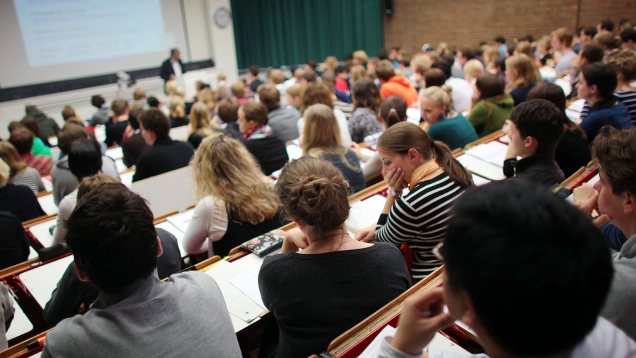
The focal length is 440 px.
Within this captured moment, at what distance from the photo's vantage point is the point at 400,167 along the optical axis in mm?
1980

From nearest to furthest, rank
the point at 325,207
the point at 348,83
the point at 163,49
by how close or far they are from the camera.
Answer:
the point at 325,207
the point at 348,83
the point at 163,49

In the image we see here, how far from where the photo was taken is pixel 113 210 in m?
1.13

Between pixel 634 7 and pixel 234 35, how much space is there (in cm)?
865

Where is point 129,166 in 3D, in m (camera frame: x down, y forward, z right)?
(-0.12, 4.24, -1.81)

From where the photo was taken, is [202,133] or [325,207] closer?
[325,207]

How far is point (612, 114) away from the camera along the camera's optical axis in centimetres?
292

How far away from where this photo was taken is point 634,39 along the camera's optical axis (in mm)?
5881

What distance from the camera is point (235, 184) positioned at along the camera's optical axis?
2.27 metres

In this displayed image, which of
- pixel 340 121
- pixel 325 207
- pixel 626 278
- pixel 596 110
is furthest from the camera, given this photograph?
pixel 340 121

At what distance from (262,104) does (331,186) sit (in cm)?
260

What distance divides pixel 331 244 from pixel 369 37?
457 inches

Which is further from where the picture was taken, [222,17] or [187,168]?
[222,17]

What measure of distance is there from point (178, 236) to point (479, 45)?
930 centimetres

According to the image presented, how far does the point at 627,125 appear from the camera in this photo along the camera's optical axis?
9.87ft

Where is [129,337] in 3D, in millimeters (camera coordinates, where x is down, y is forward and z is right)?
(371, 1020, -441)

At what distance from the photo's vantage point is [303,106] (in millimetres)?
4360

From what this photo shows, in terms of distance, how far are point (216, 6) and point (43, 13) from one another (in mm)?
3472

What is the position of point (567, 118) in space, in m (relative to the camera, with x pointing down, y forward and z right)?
(-0.36, 2.68, 1.49)

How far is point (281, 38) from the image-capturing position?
38.6 feet

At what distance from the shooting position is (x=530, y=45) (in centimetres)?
635

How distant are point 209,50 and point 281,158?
7.72m

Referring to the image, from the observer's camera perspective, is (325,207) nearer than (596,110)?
Yes
